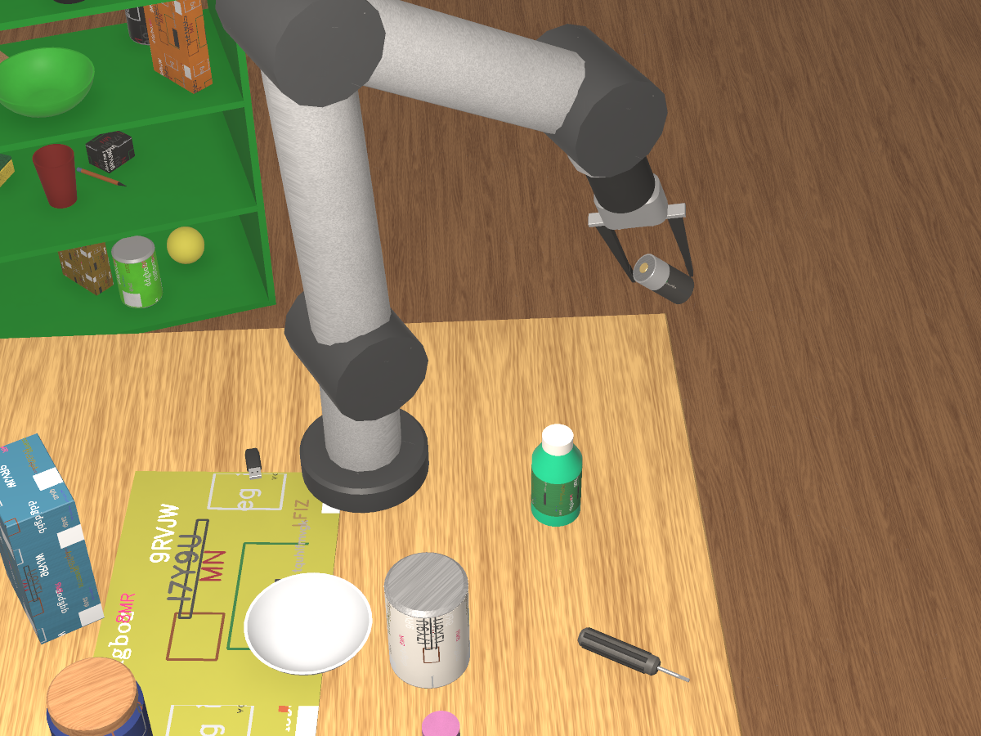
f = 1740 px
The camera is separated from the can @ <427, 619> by 1.5 metres.
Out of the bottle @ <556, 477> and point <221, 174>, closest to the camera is the bottle @ <556, 477>.
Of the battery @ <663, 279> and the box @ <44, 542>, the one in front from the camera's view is the box.
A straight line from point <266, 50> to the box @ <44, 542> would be 0.5 metres long.
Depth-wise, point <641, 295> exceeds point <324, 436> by 1.3 metres.
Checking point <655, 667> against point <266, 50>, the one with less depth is point <266, 50>.
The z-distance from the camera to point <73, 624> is 1.6 metres.
